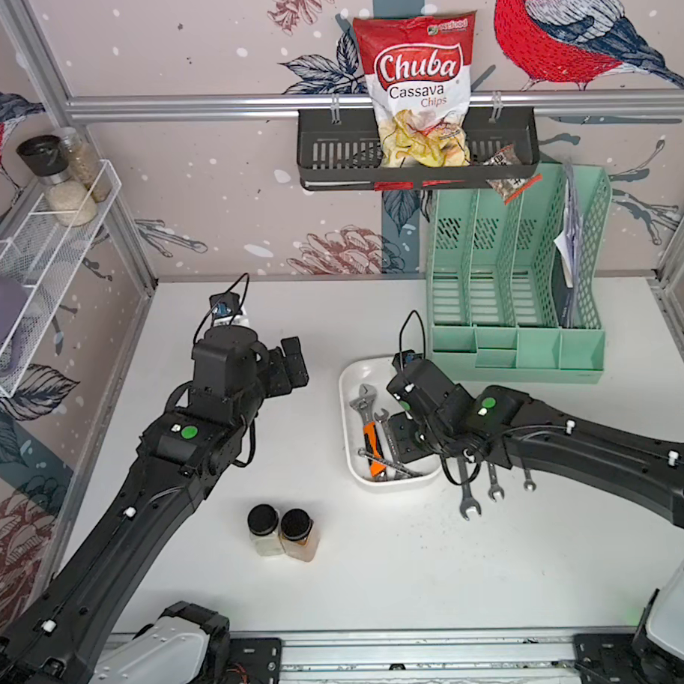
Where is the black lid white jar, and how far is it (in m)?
(46, 155), 0.792 m
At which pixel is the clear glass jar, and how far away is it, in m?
(83, 161), 0.864 m
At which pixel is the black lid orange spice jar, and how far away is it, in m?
(299, 538), 0.774 m
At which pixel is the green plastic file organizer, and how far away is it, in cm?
(518, 273), 123.3 cm
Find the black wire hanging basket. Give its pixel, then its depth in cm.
(337, 147), 96.5 cm
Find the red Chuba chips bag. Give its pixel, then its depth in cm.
(416, 68), 81.9 cm
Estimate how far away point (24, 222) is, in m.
0.819
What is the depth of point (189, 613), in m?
0.665
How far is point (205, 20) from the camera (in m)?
0.875
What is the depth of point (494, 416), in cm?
59.2
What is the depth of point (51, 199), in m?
0.847
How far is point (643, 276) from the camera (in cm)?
125.6
